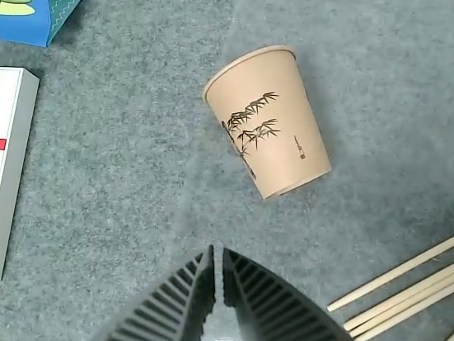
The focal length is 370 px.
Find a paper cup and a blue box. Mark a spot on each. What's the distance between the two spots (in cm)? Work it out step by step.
Paper cup: at (256, 98), depth ≈ 24.1 cm
Blue box: at (21, 21), depth ≈ 31.9 cm
Difference in the image plane ≈ 21.8 cm
Depth difference = 31.9 - 24.1 = 7.8 cm
Distance = sqrt(difference in the image plane^2 + depth difference^2) = sqrt(21.8^2 + 7.8^2) = 23.2 cm
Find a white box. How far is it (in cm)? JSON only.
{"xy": [7, 88], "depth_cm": 32.3}
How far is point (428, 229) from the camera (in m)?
0.274
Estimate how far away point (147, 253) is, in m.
0.303
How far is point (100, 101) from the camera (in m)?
0.332
